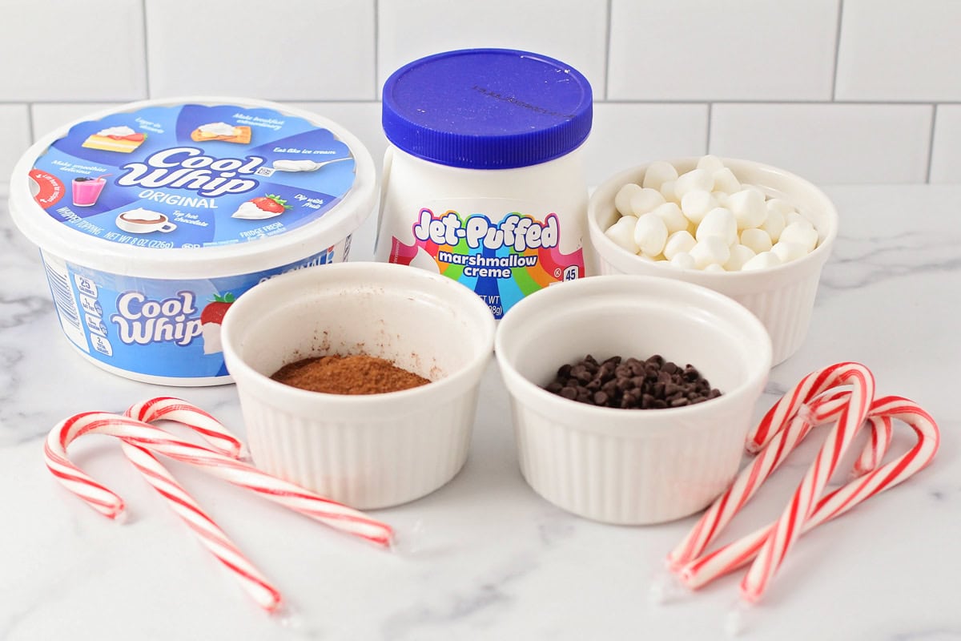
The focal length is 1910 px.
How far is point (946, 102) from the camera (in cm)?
89.6
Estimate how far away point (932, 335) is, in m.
0.78
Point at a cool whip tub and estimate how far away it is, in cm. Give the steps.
Pixel: (182, 222)
Edge pixels: (47, 274), (367, 153)
Size in pixels = sqrt((367 - 47)**2 + (274 - 153)**2) = 342 px
True size ~ 13.3 cm
Distance from the camera = focal length * true size / size in pixels = 1910 * 13.3 / 342 = 74.3 cm
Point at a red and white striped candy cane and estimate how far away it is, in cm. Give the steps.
Pixel: (203, 461)
Edge pixels: (47, 438), (390, 528)
Size in pixels = sqrt((390 - 47)**2 + (528 - 438)**2) = 355 px
True size ~ 12.6 cm
Distance from the camera = focal length * true size / size in pixels = 1910 * 12.6 / 355 = 67.8 cm
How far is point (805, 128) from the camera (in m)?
0.90
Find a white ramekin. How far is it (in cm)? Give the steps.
Pixel: (361, 424)
Edge pixels: (225, 355), (475, 399)
Size in pixels = sqrt((475 - 225)**2 + (399 - 355)**2) = 254 px
True size ~ 9.1 cm
Distance from the camera = focal length * true size / size in pixels = 1910 * 9.1 / 254 = 68.4 cm
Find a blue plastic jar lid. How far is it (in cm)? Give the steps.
Pixel: (486, 109)
Edge pixels: (384, 109), (590, 109)
Size in pixels = 590 - 384 = 206 px
True size ~ 8.1 cm
Distance from the camera = focal length * true size / size in pixels = 1910 * 8.1 / 206 = 75.1 cm
